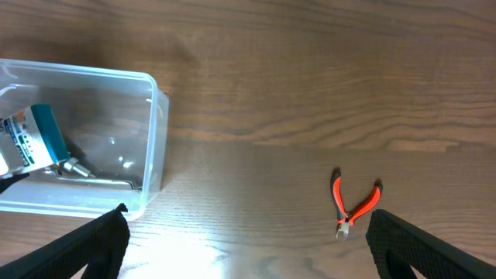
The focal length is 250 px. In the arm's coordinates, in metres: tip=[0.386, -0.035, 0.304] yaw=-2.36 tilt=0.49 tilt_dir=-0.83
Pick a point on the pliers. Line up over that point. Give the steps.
Pliers: at (346, 217)
Where the gripper would land: (242, 172)
Gap right in the picture ≈ 0.169 m
Gap up in the picture ≈ -0.071 m
Picture right, in the arm's axes = (cos(yaw), sin(yaw)) = (cos(-2.36), sin(-2.36)) = (-0.710, -0.704)
Picture up, in the arm's axes = (-sin(yaw), cos(yaw)) = (0.704, -0.710)
Move = gap right * picture right + gap up * picture up = 0.169 * (-0.710, -0.704) + (-0.071) * (0.704, -0.710) = (-0.170, -0.069) m
New position = tip + move = (0.386, -0.035) + (-0.170, -0.069) = (0.216, -0.104) m
Length of the move = sqrt((-0.170)^2 + (-0.069)^2) = 0.183 m
Lined up before moving (within 0.02 m)? 0.183 >= 0.02, so no
